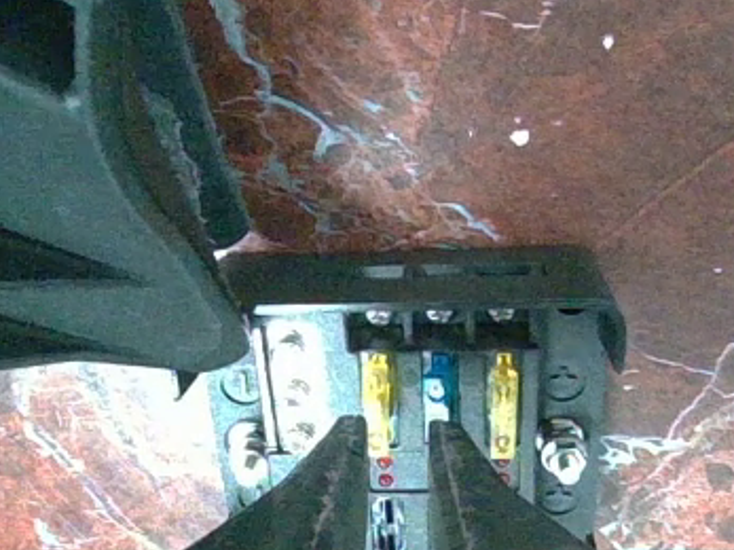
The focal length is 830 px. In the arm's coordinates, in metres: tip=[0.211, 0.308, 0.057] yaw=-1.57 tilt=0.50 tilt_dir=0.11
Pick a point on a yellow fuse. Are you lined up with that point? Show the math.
Yellow fuse: at (504, 381)
Spot straight below the gripper: (380, 386)
Gap right in the image: about 0.025 m
Gap up in the image: about 0.003 m
Image right, in the arm's axes = (cos(yaw), sin(yaw)) = (cos(-1.57), sin(-1.57)) = (0.001, -1.000)
Image up, in the arm's axes = (-sin(yaw), cos(yaw)) = (1.000, 0.001)
Move = gap right * image right + gap up * image up = 0.025 * (0.001, -1.000) + 0.003 * (1.000, 0.001) = (0.003, -0.025) m
New position = tip + move = (0.211, 0.308) + (0.003, -0.025) = (0.214, 0.283) m
Distance to move = sqrt(0.003^2 + (-0.025)^2) = 0.025 m
Lined up (within 0.02 m)? 0.025 >= 0.02, so no
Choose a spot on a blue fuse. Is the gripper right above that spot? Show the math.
Blue fuse: at (436, 364)
Spot straight below the gripper: (380, 386)
Gap right in the image: about 0.011 m
Gap up in the image: about 0.004 m
Image right, in the arm's axes = (cos(yaw), sin(yaw)) = (cos(-1.57), sin(-1.57)) = (0.001, -1.000)
Image up, in the arm's axes = (-sin(yaw), cos(yaw)) = (1.000, 0.001)
Move = gap right * image right + gap up * image up = 0.011 * (0.001, -1.000) + 0.004 * (1.000, 0.001) = (0.004, -0.011) m
New position = tip + move = (0.211, 0.308) + (0.004, -0.011) = (0.215, 0.297) m
Distance to move = sqrt(0.004^2 + (-0.011)^2) = 0.012 m
Lined up (within 0.02 m)? 0.012 < 0.02, so yes
